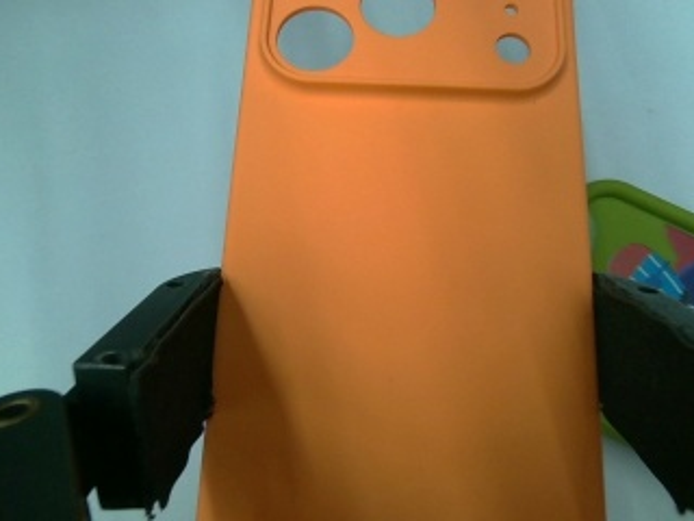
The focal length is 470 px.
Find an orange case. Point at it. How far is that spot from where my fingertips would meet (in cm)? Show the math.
Where the fingertips would meet: at (393, 287), depth ≈ 11.2 cm
Orange case: at (408, 396), depth ≈ 7.9 cm
Ahead = object depth - fingertip depth = 7.9 - 11.2 = -3.3 cm
Right of the fingertips ≈ 0.0 cm
Down from the fingertips ≈ 1.6 cm
Distance = √(ahead² + right² + down²) = √((-3.3)² + 0.0² + 1.6²) = 3.7 cm
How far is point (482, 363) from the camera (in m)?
0.08
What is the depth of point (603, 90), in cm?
17.8
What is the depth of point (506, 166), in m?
0.09
